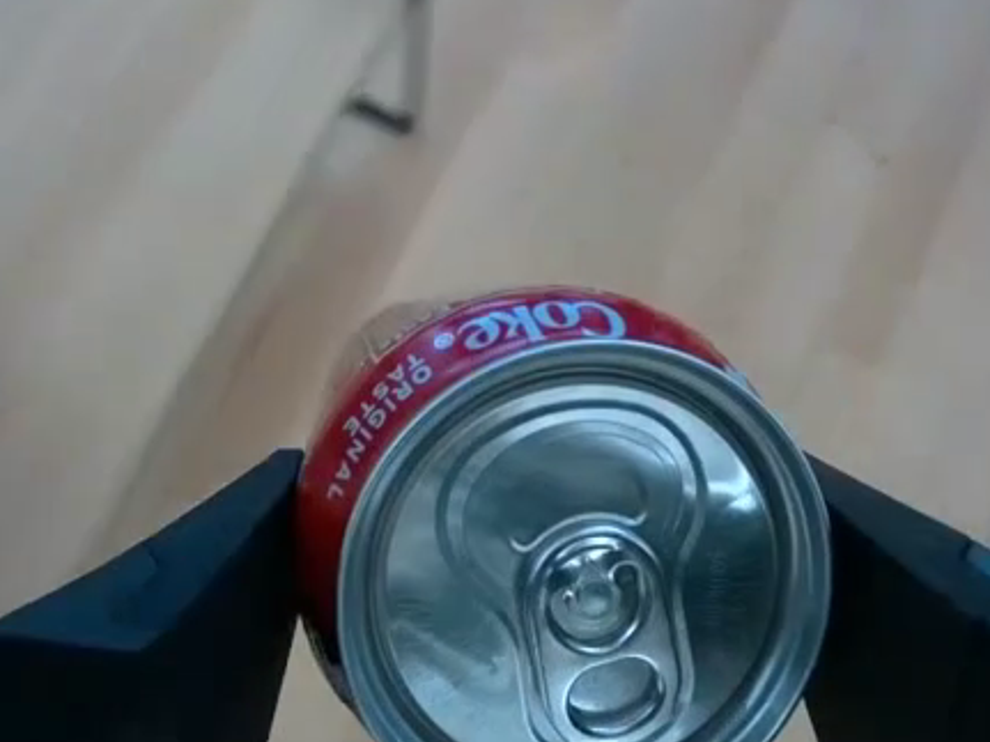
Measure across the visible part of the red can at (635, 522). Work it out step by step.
Real size ~ 5.8 cm
Opposite edges: (297, 522), (828, 522)
Size in pixels = 828 - 297 = 531 px
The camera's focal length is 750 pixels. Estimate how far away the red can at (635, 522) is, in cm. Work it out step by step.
Distance = focal length * real size / size in pixels = 750 * 5.8 / 531 = 8.2 cm
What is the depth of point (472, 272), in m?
0.433
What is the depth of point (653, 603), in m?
0.080
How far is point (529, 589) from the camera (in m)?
0.080
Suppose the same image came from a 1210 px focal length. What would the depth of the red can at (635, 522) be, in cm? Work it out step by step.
Distance = focal length * real size / size in pixels = 1210 * 5.8 / 531 = 13.2 cm
